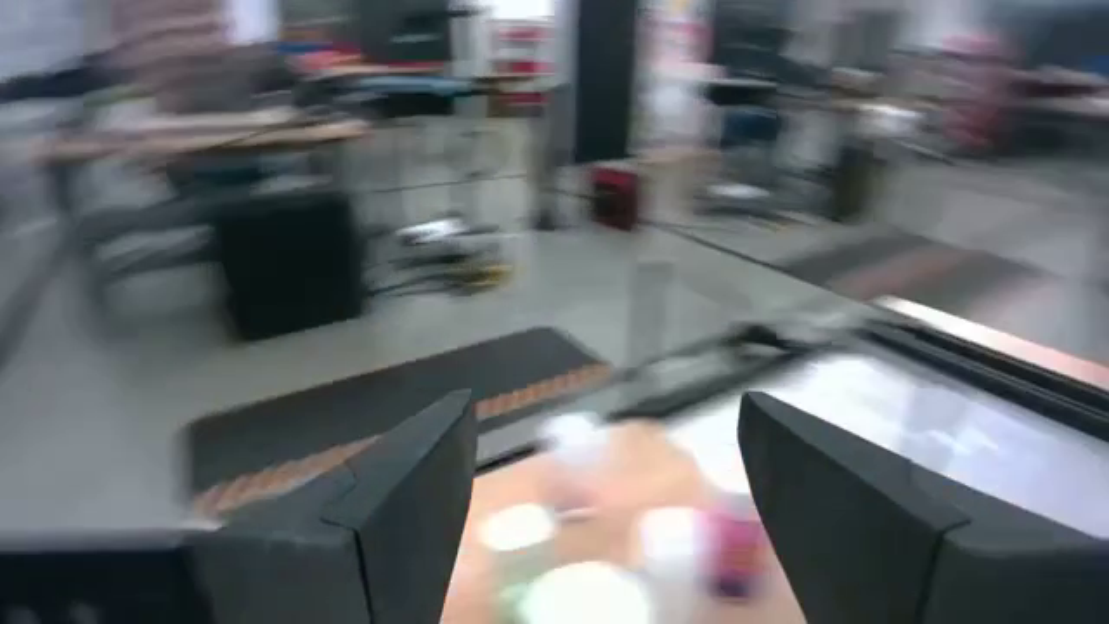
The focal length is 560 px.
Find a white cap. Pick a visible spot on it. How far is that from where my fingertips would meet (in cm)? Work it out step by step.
Where the fingertips would meet: pixel (611, 415), depth ≈ 11.0 cm
White cap: pixel (586, 591), depth ≈ 23.1 cm
Forward = object depth - fingertip depth = 23.1 - 11.0 = 12.1 cm
Right of the fingertips ≈ 0.1 cm
Down from the fingertips ≈ 9.4 cm
Distance = √(forward² + right² + down²) = √(12.1² + 0.1² + 9.4²) = 15.3 cm
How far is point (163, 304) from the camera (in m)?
2.739
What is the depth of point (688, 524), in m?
0.278
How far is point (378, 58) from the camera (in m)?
3.285
